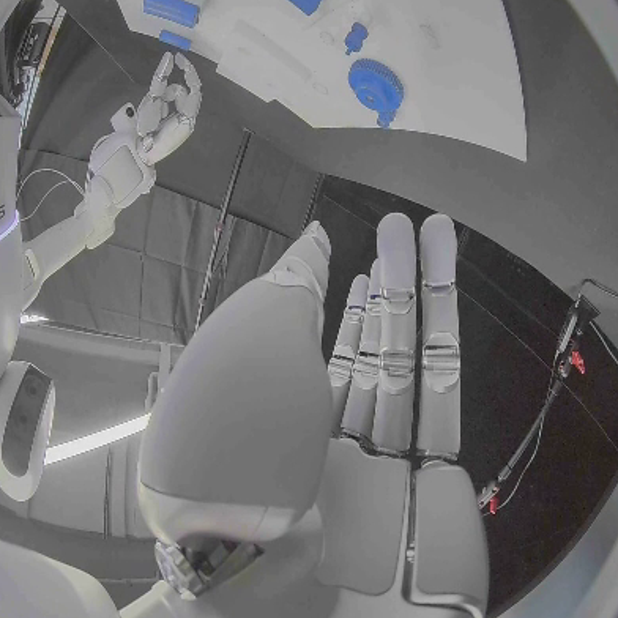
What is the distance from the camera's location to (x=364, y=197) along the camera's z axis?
0.894m

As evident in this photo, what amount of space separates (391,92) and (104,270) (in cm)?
133.2

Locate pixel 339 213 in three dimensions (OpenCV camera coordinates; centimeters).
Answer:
(15.1, -37.0, 99.6)

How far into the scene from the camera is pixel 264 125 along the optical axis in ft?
1.847

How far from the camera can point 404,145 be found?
0.915ft

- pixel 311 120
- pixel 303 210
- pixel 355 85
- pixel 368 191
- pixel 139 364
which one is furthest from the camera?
pixel 139 364

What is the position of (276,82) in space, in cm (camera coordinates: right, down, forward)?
(-4.7, -29.1, 26.8)

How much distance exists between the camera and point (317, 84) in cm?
23.5

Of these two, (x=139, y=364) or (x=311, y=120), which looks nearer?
(x=311, y=120)

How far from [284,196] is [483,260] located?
0.921m

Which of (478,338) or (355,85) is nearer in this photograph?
(355,85)

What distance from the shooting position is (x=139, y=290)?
0.979 m

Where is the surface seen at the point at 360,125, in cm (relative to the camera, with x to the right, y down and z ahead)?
(8.6, -23.9, 29.7)

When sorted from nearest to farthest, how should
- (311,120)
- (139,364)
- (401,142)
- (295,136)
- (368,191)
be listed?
(401,142), (311,120), (295,136), (368,191), (139,364)

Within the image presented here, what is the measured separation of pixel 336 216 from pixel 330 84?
31.40 inches

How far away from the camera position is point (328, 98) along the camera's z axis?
262 mm

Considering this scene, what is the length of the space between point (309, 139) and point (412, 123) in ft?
1.210

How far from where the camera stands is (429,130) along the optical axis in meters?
0.200

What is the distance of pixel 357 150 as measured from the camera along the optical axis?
1.350ft

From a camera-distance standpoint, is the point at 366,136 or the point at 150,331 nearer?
the point at 366,136

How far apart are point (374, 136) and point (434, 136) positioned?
0.127 metres

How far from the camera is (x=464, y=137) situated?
16.9cm

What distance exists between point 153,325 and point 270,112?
3.974ft
